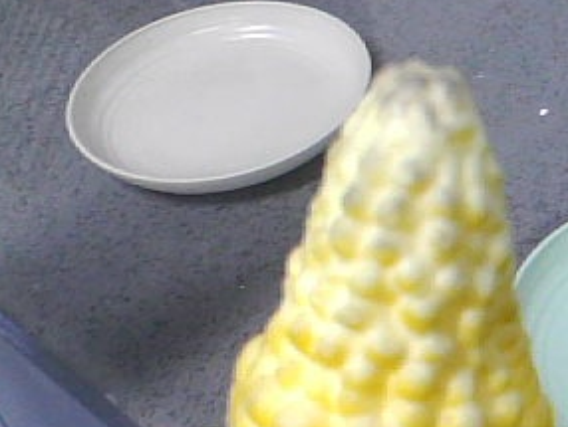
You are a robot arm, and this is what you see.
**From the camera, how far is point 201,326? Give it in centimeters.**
54

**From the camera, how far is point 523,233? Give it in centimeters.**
54

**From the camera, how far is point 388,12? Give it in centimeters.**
74

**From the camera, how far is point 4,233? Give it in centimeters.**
63

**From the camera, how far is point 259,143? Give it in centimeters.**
64

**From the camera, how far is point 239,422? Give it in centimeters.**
11

